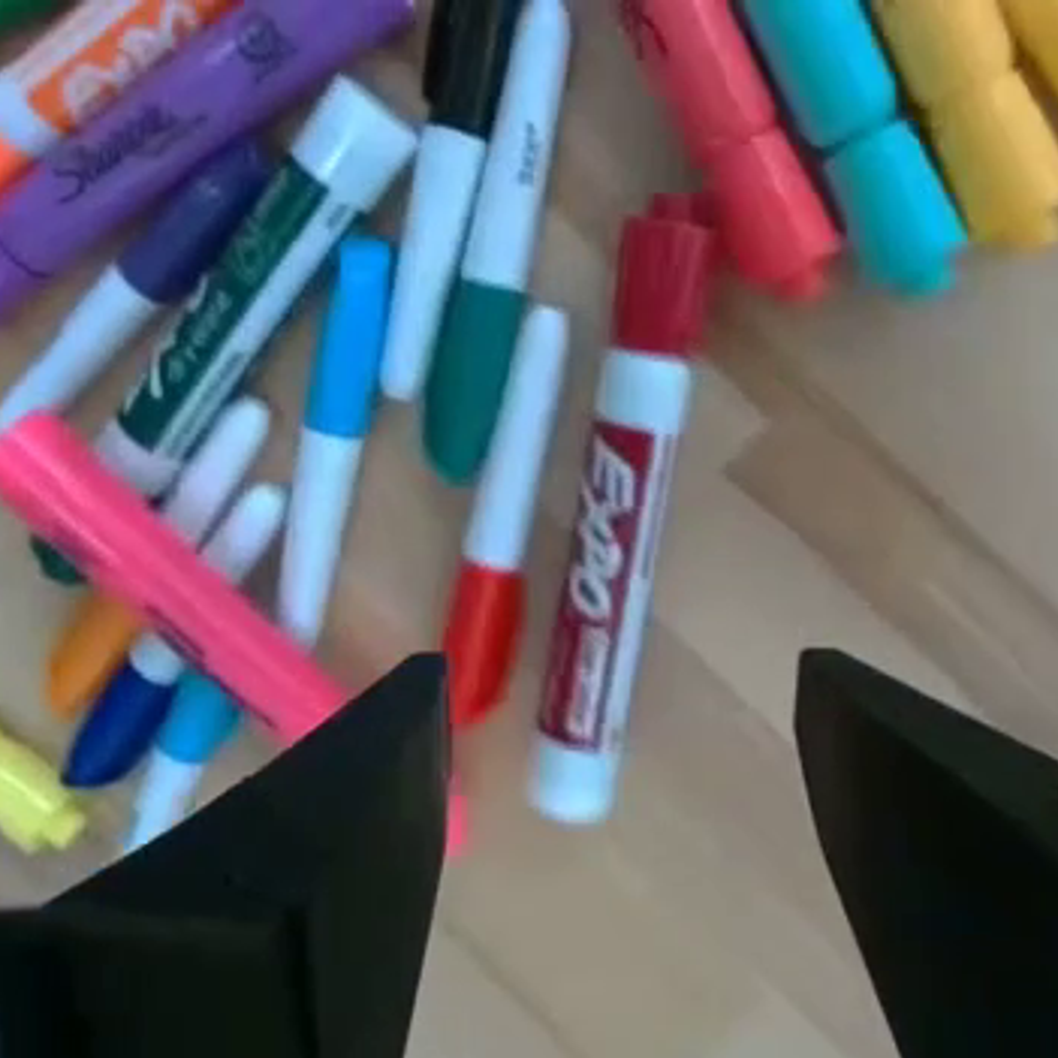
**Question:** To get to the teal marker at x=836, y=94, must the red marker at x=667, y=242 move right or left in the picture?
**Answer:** Right.

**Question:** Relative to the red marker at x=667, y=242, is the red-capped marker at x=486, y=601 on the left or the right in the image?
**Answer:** Left.

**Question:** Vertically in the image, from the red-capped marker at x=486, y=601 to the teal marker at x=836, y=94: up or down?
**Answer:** Up.

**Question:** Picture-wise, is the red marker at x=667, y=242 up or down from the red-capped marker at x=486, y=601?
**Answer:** Up.

